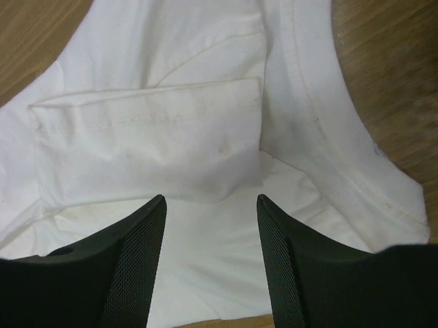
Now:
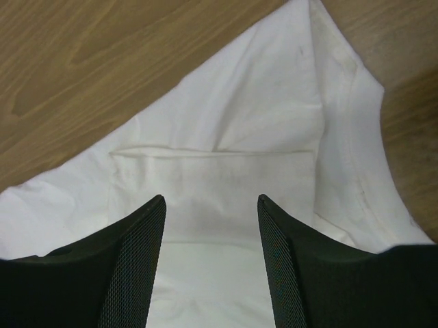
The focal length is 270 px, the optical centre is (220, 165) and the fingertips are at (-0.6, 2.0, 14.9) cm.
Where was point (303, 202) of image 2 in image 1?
[248, 139]
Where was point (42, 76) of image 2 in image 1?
out of view
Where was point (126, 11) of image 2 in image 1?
out of view
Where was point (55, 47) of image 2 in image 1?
out of view
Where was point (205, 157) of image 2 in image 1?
[133, 96]
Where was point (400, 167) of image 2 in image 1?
[360, 85]
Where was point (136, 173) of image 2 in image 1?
[62, 126]
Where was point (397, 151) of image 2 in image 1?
[356, 66]
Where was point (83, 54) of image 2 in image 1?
out of view
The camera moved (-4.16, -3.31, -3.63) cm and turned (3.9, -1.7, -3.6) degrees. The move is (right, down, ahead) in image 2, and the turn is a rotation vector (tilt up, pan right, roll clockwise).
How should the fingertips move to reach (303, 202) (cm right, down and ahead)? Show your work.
Same point in image 1: (248, 139)
Lens distortion: small
Corrected for the turn = (248, 139) rotated by (-3.9, 1.7, 3.6) degrees = (257, 159)
Disparity in x = 257 - 303 = -46 px
Pixels from centre = 257 - 220 = 37 px
Depth = (focal length · move right - pixels from centre · move ahead) / disparity = (270 · (-4.16) - 37 · (-3.63)) / (-46) = (-1123.2 - (-134.31)) / (-46) = -988.89 / (-46) = 21.5 cm
Right of the camera = (x - centre x) · depth / focal length = (303 - 220) · 21.5 / 270 = 6.6 cm
Down from the camera = (y - centre y) · depth / focal length = (202 - 165) · 21.5 / 270 = 2.9 cm
From the fingertips = (right, down, depth) - fingertips = (6.6, 2.9, 21.5) - (-0.6, 2.0, 14.9) = (7.2, 0.9, 6.6) cm
Between the fingers? no
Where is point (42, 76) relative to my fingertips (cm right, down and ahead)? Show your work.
Same point in image 1: out of view, so can't triangulate
Depth ≈ 28.1 cm
Right of the camera ≈ -18.9 cm
Down from the camera ≈ -9.5 cm
From the fingertips = (right, down, depth) - fingertips = (-18.9, -9.5, 28.1) - (-0.6, 2.0, 14.9) = (-18.3, -11.5, 13.2) cm
Between the fingers? no
